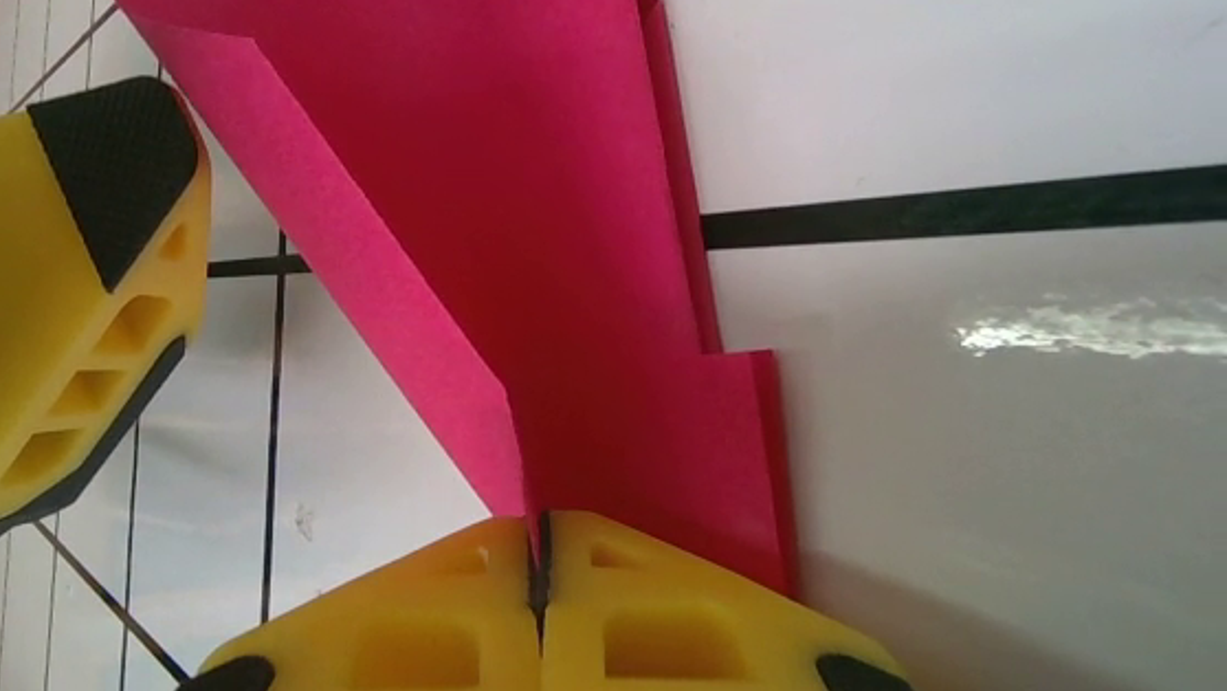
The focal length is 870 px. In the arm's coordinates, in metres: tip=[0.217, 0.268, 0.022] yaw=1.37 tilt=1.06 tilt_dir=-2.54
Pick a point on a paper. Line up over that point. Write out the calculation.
Paper: at (403, 34)
Spot straight below the gripper: (628, 550)
Gap right in the picture ≈ -0.025 m
Gap up in the picture ≈ 0.068 m
Picture right, in the arm's axes = (cos(yaw), sin(yaw)) = (cos(1.37), sin(1.37)) = (0.199, 0.980)
Picture up, in the arm's axes = (-sin(yaw), cos(yaw)) = (-0.980, 0.199)
Move = gap right · picture right + gap up · picture up = -0.025 · (0.199, 0.980) + 0.068 · (-0.980, 0.199) = (-0.072, -0.011) m
Goal = tip + move = (0.217, 0.268) + (-0.072, -0.011) = (0.145, 0.257) m
Length of the move = √((-0.072)² + (-0.011)²) = 0.073 m
Lined up before moving (within 0.02 m)? 0.073 ≥ 0.02, so no
